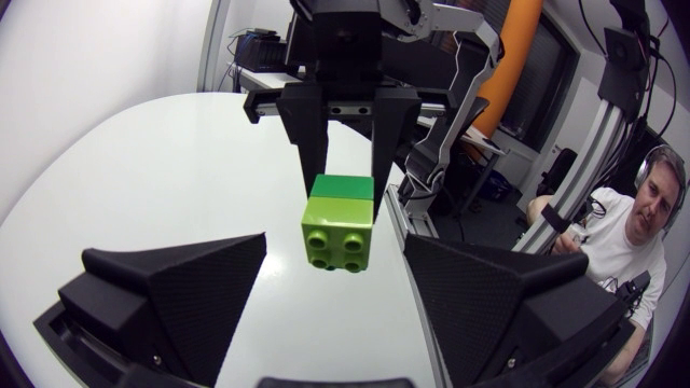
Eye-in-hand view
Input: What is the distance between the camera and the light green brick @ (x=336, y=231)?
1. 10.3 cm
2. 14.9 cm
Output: 1
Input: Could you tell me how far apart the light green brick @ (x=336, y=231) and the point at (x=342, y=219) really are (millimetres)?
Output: 6 mm.
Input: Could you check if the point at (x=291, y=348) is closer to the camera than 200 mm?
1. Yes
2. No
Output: 2
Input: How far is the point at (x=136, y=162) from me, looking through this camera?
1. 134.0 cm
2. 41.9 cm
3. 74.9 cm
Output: 2
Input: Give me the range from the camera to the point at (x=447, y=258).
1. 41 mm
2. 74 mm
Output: 2
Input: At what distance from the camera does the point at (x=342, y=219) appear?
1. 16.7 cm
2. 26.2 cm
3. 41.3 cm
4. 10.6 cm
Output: 4
